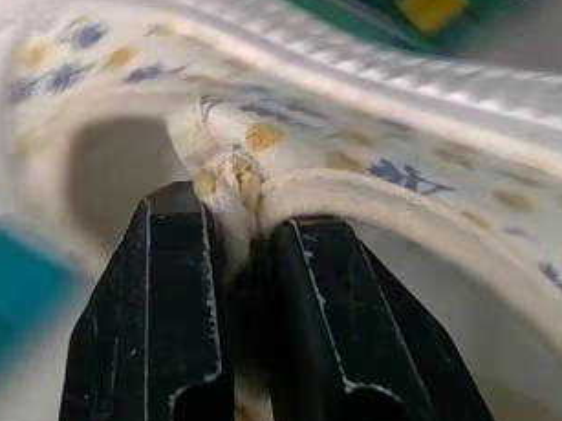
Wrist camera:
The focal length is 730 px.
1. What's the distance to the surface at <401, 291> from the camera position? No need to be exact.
8 cm
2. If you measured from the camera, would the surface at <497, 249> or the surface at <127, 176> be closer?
the surface at <497, 249>
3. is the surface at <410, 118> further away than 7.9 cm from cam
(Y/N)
Y
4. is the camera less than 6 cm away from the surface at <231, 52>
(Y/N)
N
